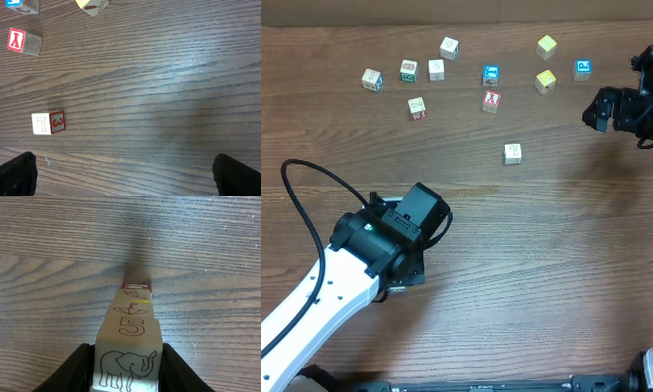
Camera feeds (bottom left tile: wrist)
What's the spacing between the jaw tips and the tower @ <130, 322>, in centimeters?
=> approx. 1.9 centimetres
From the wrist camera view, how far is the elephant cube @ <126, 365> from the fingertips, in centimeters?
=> approx. 1.1 centimetres
